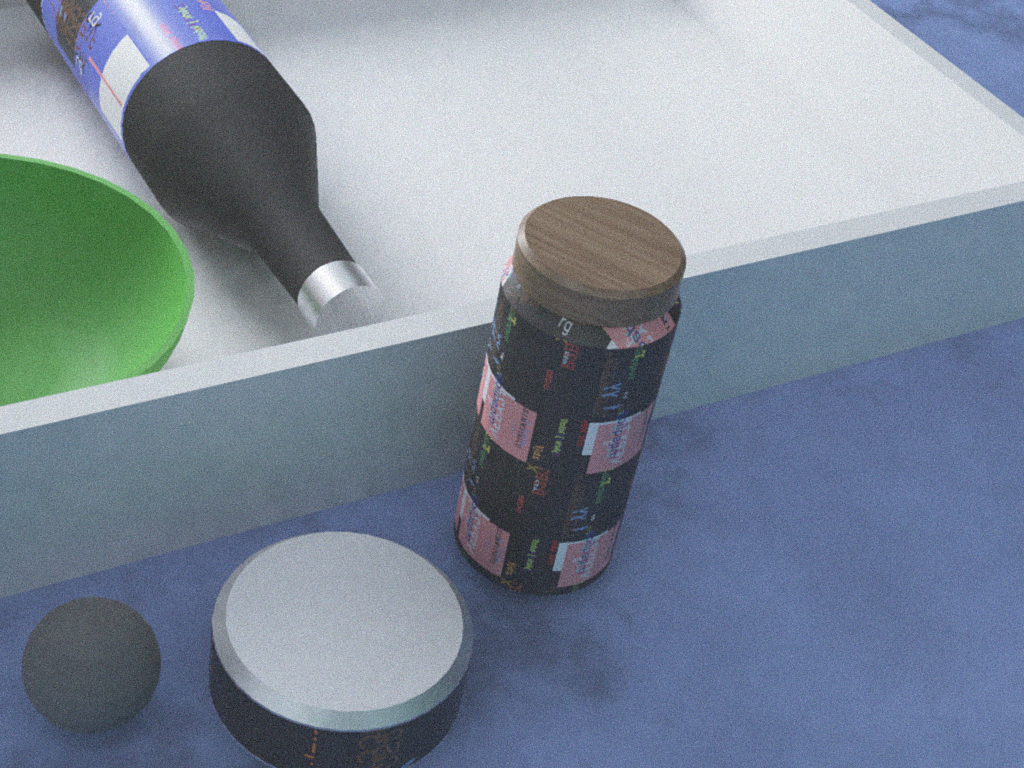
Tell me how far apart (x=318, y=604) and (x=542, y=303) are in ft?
0.40

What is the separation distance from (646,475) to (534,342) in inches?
5.95

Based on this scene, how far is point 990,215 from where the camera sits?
730 millimetres

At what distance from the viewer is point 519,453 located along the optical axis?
0.56 meters

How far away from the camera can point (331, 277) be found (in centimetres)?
64.6

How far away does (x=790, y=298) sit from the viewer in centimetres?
69.3

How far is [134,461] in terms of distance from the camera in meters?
0.56

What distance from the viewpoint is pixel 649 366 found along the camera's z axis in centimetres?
54.5

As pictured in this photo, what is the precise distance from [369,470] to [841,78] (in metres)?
0.39

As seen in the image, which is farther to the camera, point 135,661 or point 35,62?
point 35,62

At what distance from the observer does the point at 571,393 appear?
0.54 metres

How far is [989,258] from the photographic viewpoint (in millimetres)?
751

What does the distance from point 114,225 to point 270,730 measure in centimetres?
25.0

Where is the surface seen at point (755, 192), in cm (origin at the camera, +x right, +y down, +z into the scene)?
(12.3, -9.7, 84.2)

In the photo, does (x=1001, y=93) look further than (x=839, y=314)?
Yes

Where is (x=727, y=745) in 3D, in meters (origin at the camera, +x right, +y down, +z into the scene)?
(0.074, 0.124, 0.572)

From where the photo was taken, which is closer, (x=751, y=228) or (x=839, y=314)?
(x=839, y=314)
